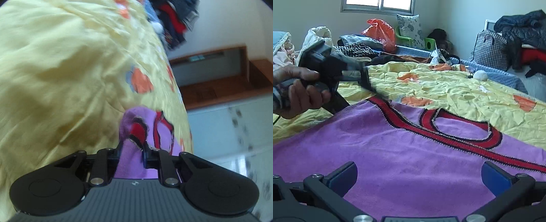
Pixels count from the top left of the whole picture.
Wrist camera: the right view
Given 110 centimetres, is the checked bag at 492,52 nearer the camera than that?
No

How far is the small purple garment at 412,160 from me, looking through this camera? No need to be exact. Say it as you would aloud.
Twenty-six centimetres

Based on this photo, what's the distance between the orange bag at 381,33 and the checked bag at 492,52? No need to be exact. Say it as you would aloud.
One hundred nine centimetres

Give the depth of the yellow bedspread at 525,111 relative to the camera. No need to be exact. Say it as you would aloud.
Fifty-one centimetres

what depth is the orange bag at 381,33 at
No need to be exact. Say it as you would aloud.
One hundred fifty-four centimetres

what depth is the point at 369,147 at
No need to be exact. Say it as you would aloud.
Twenty-eight centimetres

